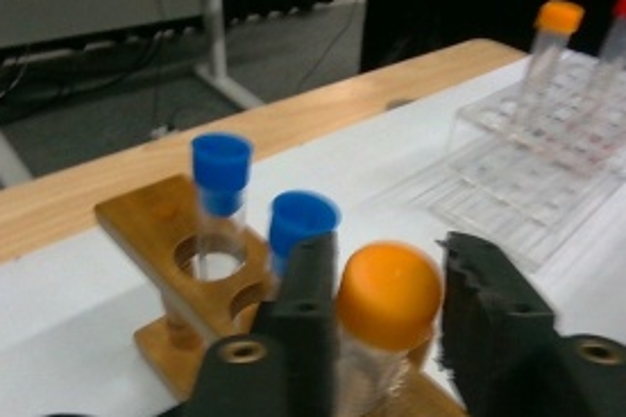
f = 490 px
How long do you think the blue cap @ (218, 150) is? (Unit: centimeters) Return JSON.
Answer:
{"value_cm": 2}
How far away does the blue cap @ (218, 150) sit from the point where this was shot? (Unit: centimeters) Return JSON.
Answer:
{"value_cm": 13}
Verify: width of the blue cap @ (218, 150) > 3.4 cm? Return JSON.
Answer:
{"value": false}
